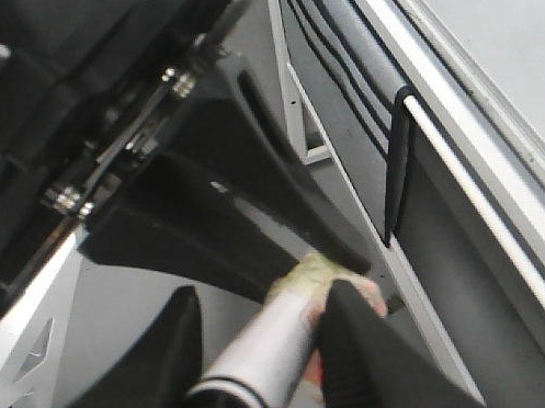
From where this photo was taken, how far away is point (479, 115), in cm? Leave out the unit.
38.4
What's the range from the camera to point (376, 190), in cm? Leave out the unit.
68.0
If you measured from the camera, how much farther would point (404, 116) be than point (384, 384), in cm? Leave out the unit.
43.7
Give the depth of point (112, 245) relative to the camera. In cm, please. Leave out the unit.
14.7
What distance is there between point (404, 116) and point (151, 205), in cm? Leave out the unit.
40.9
